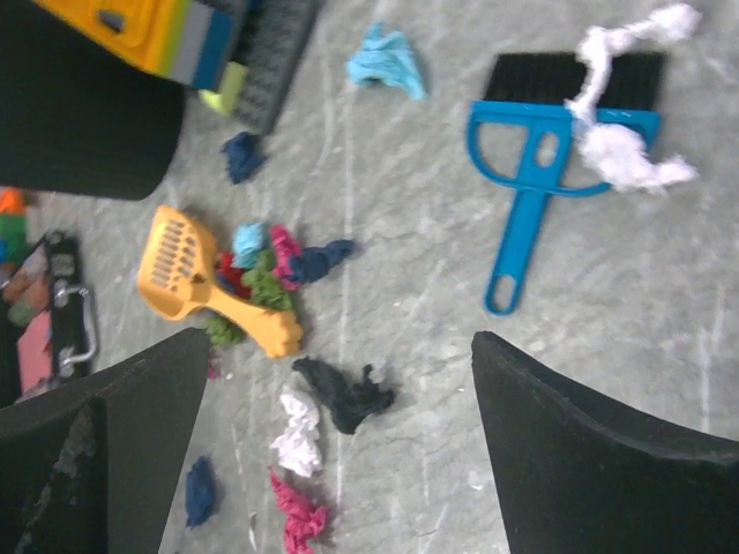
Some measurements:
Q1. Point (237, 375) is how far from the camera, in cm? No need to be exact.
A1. 46 centimetres

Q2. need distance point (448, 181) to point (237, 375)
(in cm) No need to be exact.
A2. 26 centimetres

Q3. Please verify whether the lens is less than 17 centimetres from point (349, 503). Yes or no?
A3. no

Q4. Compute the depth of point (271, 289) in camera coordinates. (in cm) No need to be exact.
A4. 41 centimetres

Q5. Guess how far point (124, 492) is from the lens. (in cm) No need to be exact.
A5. 10 centimetres

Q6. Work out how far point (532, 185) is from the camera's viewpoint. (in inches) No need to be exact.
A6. 11 inches

